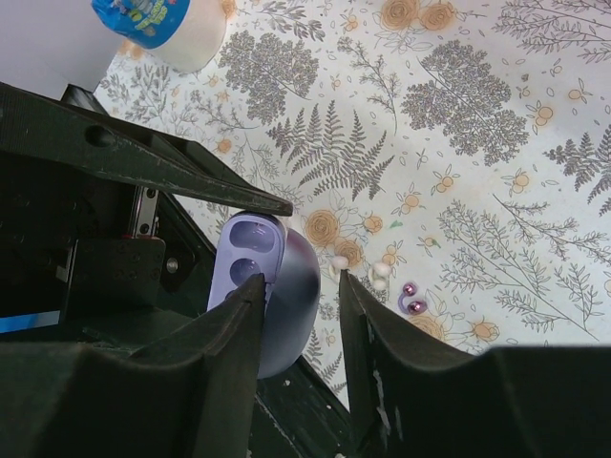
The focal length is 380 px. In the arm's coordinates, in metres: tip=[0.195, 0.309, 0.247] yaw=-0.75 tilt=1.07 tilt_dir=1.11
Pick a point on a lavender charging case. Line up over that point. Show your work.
Lavender charging case: at (255, 243)
Going straight down, the gripper lands at: (324, 281)
Gap right in the image ≈ -0.020 m
Gap up in the image ≈ 0.016 m
Image right, in the arm's axes = (cos(yaw), sin(yaw)) = (cos(-0.75), sin(-0.75)) = (0.732, -0.682)
Image up, in the arm's axes = (-sin(yaw), cos(yaw)) = (0.682, 0.732)
Move = gap right × image right + gap up × image up = -0.020 × (0.732, -0.682) + 0.016 × (0.682, 0.732) = (-0.004, 0.025) m
Target = tip + move = (0.195, 0.309) + (-0.004, 0.025) = (0.191, 0.334) m
Length of the move = √((-0.004)² + 0.025²) = 0.025 m
Already lined up (within 0.02 m)? 0.025 ≥ 0.02, so no
